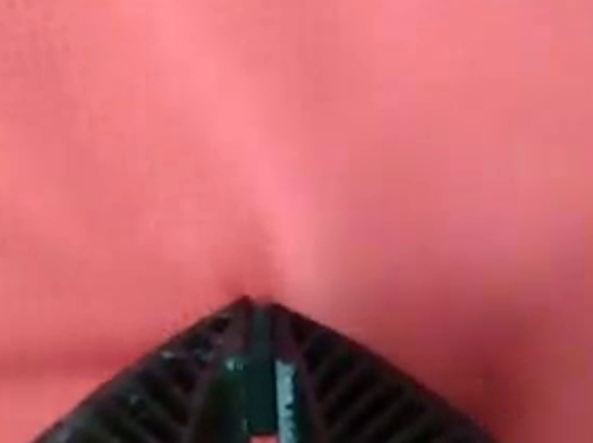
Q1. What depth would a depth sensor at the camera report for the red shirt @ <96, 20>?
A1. The red shirt @ <96, 20> sits about 0.103 metres away.

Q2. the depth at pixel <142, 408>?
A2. I'd estimate 0.106 metres.

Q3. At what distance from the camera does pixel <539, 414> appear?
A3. 0.119 metres, roughly.

